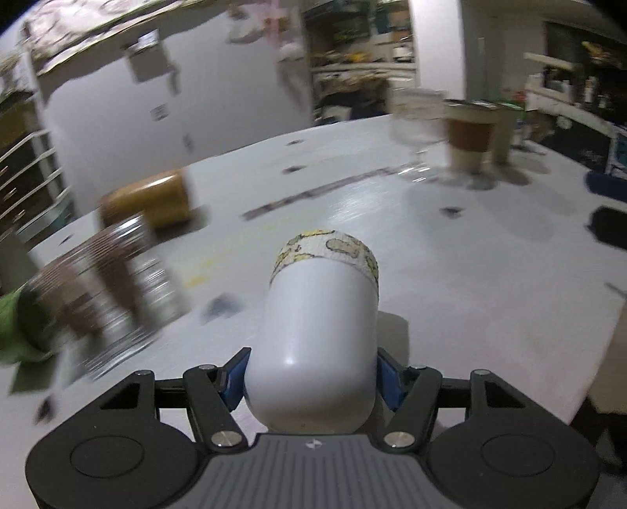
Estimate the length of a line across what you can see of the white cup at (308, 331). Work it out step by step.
Physical size: about 4.8 cm
Opposite edges: (259, 329), (376, 335)
Size in pixels = sqrt((376 - 259)^2 + (335 - 329)^2) = 117 px
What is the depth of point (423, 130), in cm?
30.1
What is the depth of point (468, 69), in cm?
126.0
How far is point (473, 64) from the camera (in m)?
1.246
